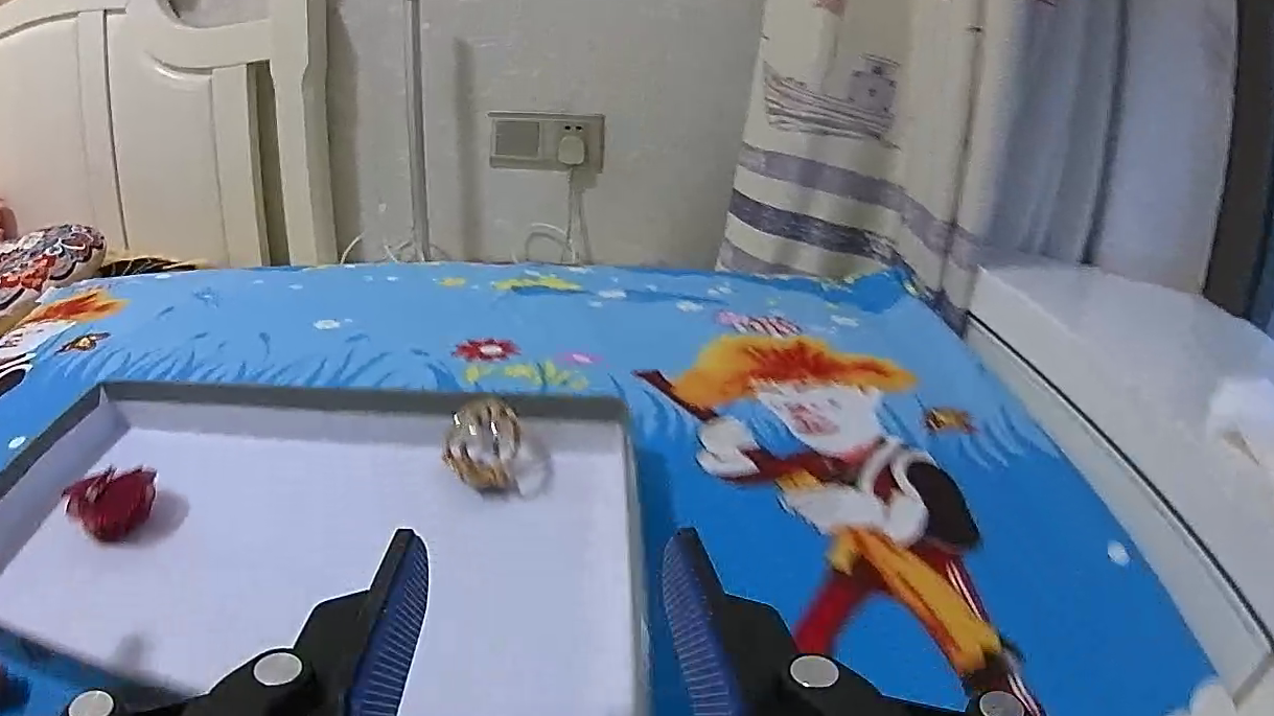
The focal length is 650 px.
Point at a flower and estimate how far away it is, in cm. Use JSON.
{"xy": [484, 348], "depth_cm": 40.9}
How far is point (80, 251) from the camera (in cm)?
76.9
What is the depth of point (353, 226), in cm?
102.1
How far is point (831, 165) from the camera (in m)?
0.61
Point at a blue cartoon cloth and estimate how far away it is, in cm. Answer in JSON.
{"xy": [861, 481], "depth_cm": 28.6}
